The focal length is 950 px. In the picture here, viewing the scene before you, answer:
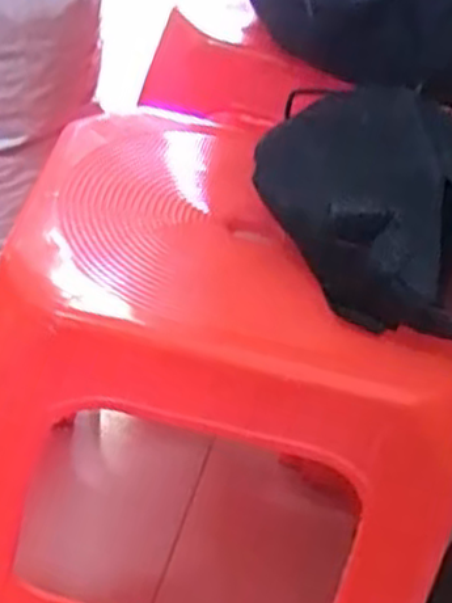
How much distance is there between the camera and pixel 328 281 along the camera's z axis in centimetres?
60.8

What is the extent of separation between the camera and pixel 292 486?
1.034 metres

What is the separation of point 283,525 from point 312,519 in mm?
33

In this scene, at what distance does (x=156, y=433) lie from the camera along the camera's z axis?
1.058 meters

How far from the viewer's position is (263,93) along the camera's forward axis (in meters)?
0.860

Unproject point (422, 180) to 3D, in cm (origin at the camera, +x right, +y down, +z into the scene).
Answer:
(11.8, -7.4, 58.9)

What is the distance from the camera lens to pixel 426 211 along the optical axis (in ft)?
1.911

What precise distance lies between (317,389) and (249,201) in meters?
0.148

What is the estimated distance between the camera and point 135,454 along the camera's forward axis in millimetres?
1076

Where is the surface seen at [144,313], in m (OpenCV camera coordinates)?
(-0.051, 0.008, 0.589)

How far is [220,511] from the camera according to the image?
41.96 inches

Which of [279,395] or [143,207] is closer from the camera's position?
[279,395]

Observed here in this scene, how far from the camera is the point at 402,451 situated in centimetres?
56.7

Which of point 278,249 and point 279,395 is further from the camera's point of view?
point 278,249

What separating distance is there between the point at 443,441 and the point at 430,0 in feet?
1.183

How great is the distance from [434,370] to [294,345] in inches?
3.34

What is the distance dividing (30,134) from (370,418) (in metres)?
0.601

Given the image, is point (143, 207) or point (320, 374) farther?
point (143, 207)

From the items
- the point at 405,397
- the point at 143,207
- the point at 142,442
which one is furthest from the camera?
the point at 142,442

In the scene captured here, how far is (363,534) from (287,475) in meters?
0.408

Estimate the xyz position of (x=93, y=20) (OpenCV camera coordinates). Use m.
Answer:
(-0.144, -0.306, 1.016)

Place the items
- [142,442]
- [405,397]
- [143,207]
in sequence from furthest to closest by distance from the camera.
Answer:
[142,442] > [143,207] > [405,397]

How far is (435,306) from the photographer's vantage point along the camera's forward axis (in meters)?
0.559
